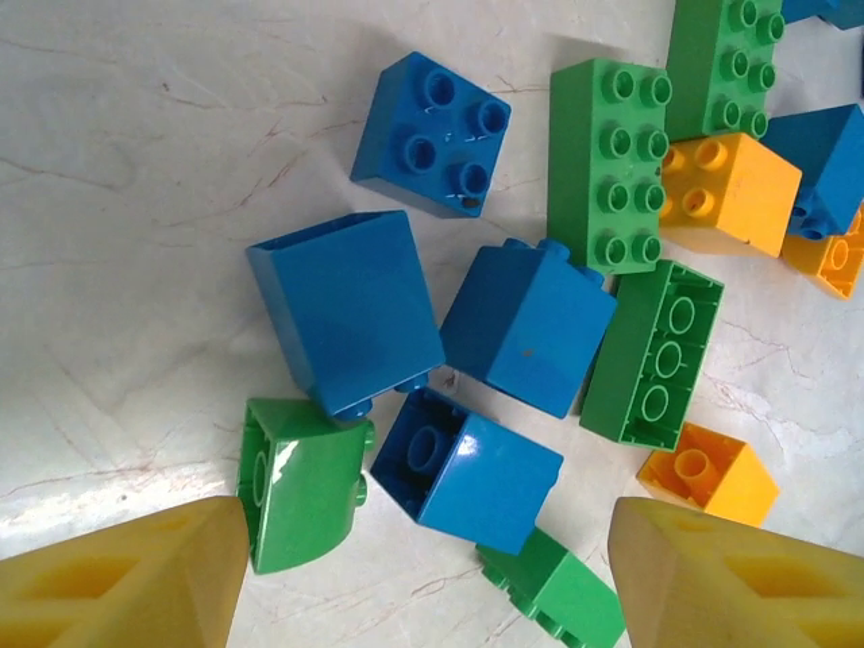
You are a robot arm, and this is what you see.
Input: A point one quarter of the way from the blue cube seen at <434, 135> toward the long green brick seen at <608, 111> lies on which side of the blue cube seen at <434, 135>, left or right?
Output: right
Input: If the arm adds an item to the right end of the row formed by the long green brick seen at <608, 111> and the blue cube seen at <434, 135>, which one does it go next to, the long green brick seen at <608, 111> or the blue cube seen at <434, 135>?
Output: the long green brick
